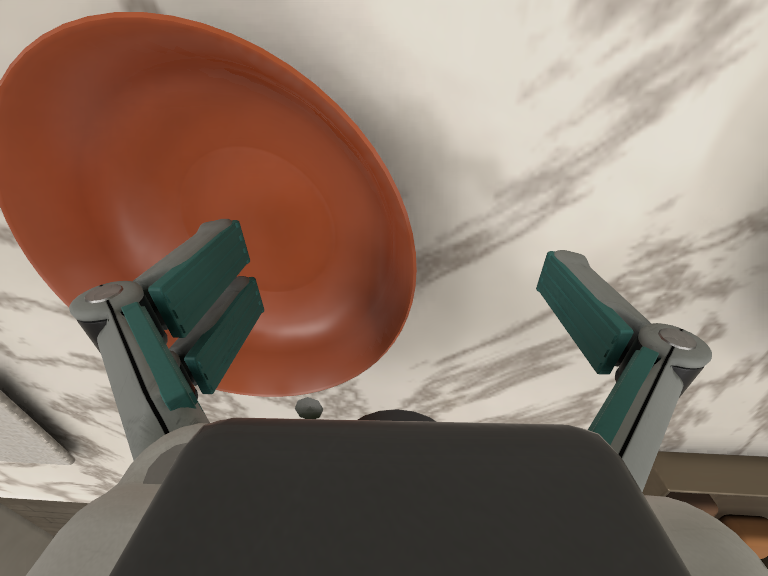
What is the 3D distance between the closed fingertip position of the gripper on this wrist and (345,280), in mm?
67

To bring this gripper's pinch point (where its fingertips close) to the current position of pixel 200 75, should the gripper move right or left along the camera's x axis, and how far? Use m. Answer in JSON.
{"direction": "left", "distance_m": 0.079}

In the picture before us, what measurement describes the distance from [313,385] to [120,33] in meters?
0.170

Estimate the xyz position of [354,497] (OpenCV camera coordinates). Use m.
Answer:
(-0.002, 0.012, 0.019)

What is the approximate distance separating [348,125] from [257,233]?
103mm

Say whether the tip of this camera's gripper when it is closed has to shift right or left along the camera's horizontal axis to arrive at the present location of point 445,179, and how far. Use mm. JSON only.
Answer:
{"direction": "right", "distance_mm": 28}

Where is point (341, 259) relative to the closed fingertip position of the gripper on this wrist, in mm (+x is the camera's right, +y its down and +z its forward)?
(-30, -9, 56)

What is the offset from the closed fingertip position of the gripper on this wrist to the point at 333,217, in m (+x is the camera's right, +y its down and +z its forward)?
(-0.033, -0.031, 0.044)

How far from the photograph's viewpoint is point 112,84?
124 mm

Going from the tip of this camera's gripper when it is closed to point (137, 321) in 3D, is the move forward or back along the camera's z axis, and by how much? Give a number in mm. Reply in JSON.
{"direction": "back", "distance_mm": 61}

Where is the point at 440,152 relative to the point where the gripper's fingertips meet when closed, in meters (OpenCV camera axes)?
(0.024, -0.061, 0.028)

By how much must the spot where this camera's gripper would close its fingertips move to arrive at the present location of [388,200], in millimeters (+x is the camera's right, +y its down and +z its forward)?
(-3, -29, -1)

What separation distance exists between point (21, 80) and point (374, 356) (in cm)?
17.1

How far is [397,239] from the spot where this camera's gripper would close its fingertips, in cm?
1.9

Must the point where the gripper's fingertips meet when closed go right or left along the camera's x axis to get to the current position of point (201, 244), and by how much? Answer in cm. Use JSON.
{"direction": "left", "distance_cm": 6.4}

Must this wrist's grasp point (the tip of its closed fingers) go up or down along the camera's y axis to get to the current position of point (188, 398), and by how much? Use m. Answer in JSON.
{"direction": "down", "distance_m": 0.028}

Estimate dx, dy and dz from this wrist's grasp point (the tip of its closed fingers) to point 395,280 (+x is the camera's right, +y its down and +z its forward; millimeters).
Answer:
(1, 4, 27)

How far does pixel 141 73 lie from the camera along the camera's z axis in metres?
0.123

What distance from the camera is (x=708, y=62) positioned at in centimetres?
13.4

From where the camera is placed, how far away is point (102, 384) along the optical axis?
0.290m
